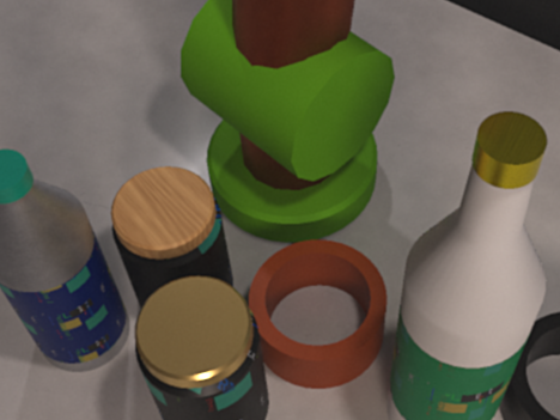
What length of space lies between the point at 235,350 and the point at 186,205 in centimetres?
12.2

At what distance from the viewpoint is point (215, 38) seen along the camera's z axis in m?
0.607

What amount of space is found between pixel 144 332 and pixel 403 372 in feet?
0.522

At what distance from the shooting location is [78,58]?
0.832 m

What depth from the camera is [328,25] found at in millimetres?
562

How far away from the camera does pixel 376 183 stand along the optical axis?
0.728m

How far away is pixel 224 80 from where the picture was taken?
23.90 inches

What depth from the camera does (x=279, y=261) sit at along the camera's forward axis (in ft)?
2.072

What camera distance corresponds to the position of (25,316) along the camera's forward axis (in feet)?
1.896

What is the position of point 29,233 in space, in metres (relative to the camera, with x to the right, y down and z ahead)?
(-0.148, 0.014, 0.517)

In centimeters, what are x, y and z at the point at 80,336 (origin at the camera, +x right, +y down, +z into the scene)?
(-13.8, 8.8, 60.0)

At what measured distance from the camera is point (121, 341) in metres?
0.644

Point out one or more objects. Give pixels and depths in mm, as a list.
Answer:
- jar (169, 230): 571 mm
- bottle (469, 298): 424 mm

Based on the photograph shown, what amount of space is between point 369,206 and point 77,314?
0.261 m
